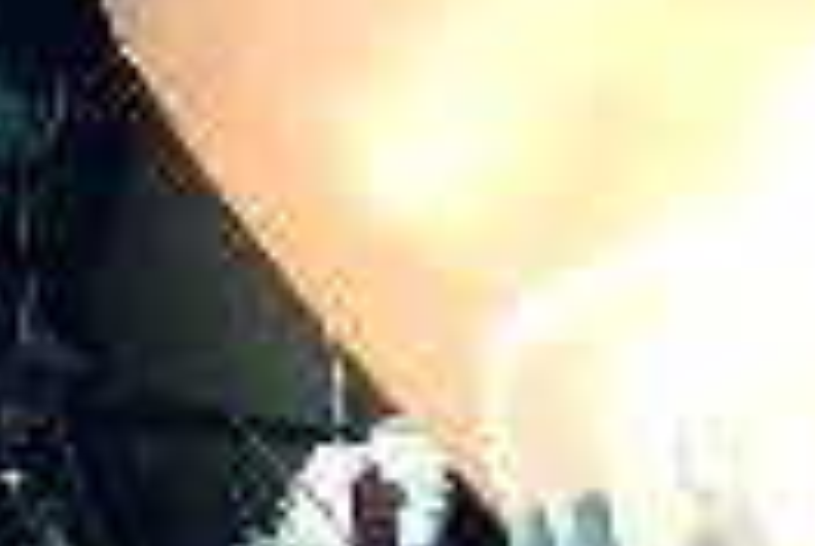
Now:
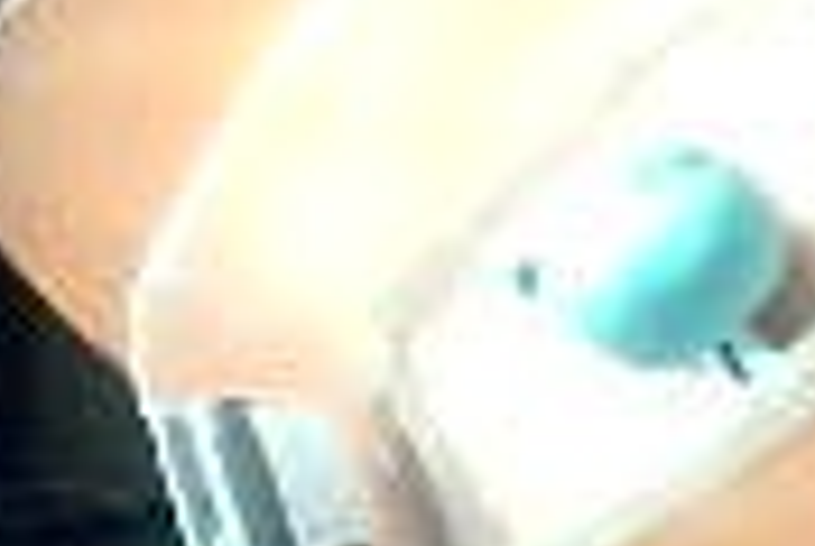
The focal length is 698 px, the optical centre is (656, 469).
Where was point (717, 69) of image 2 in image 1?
out of view
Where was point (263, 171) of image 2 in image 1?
[748, 258]
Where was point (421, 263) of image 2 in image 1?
[797, 374]
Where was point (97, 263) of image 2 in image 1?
[294, 167]
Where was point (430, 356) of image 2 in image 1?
[777, 477]
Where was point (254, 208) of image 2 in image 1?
[704, 288]
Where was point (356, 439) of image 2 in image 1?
out of view
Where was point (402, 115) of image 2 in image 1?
out of view
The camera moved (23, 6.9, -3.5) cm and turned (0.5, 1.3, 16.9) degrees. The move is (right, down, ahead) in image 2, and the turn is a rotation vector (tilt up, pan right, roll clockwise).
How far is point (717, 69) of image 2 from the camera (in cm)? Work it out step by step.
In image 1: out of view, so can't triangulate
Depth: about 37.7 cm
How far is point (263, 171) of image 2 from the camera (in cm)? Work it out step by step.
In image 1: (748, 258)
Lens distortion: too large to triangulate
Depth: about 34.8 cm
